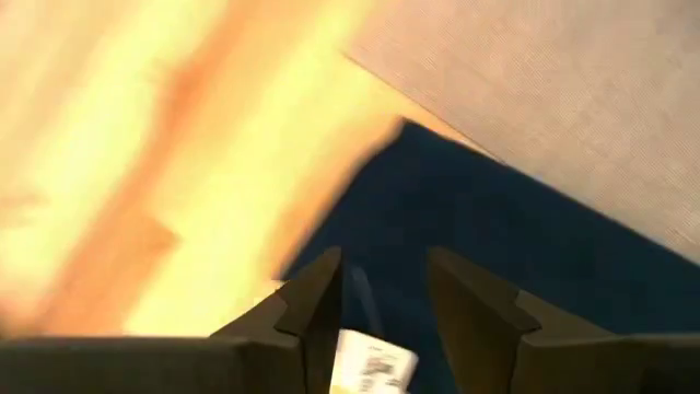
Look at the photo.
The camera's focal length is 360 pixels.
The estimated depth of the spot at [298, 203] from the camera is 200 millimetres.
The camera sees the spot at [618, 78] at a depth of 178 millimetres.
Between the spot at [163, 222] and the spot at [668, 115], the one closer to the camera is the spot at [668, 115].
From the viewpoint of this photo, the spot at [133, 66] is 217 millimetres away.
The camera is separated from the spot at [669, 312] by 169 millimetres.
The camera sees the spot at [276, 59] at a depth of 204 millimetres.
